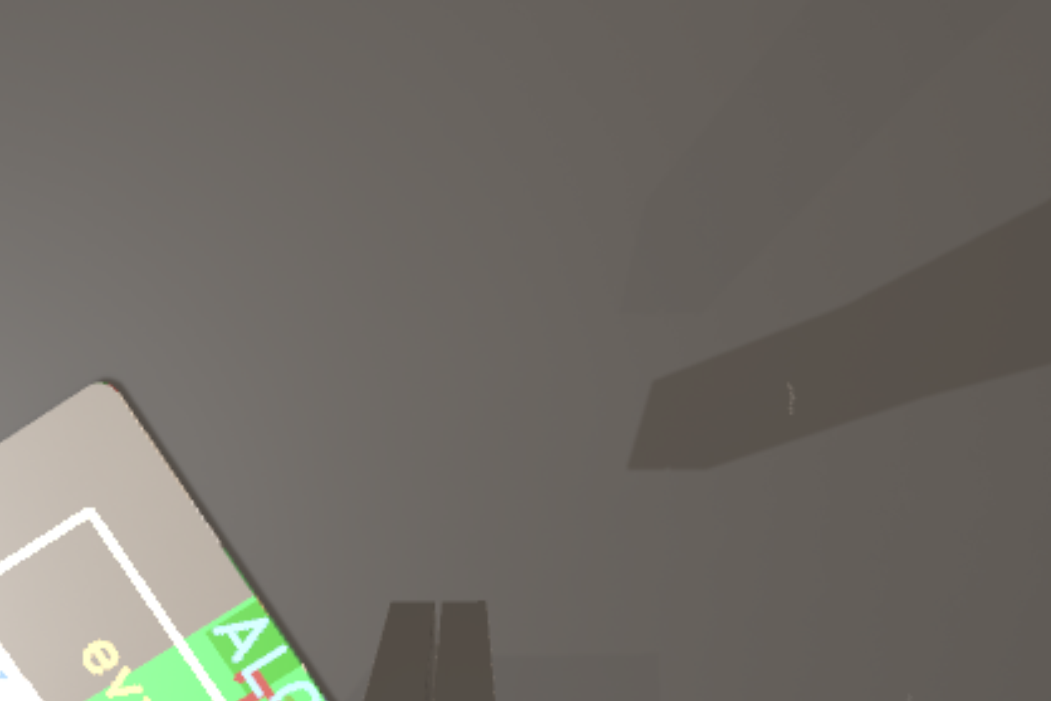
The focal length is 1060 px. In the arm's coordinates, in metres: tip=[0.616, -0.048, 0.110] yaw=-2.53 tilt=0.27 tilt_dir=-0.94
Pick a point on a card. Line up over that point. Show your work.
Card: at (71, 581)
Spot straight below the gripper: (452, 556)
Offset right in the image ≈ -0.060 m
Offset up in the image ≈ -0.004 m
Image right, in the arm's axes = (cos(yaw), sin(yaw)) = (cos(-2.53), sin(-2.53)) = (-0.819, -0.574)
Image up, in the arm's axes = (-sin(yaw), cos(yaw)) = (0.574, -0.819)
Move = offset right × image right + offset up × image up = -0.060 × (-0.819, -0.574) + (-0.004) × (0.574, -0.819) = (0.047, 0.038) m
Target = tip + move = (0.616, -0.048) + (0.047, 0.038) = (0.663, -0.010) m
Length of the move = √(0.047² + 0.038²) = 0.060 m
Lined up before moving (within 0.02 m)? 0.060 ≥ 0.02, so no
